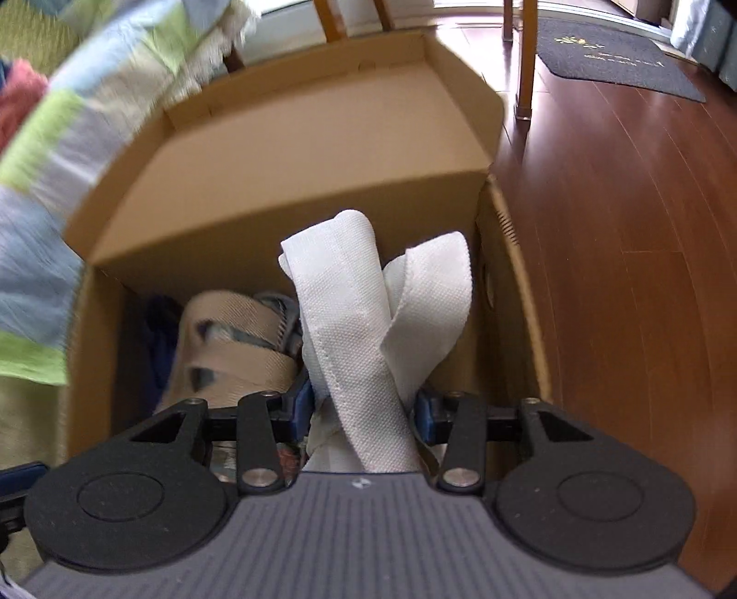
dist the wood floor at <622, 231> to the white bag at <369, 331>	49.4 centimetres
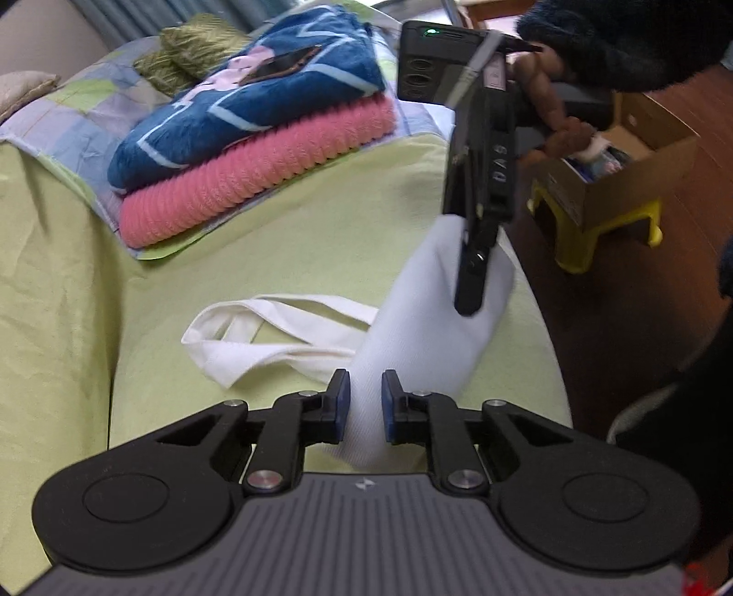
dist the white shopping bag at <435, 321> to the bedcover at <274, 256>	27.7 centimetres
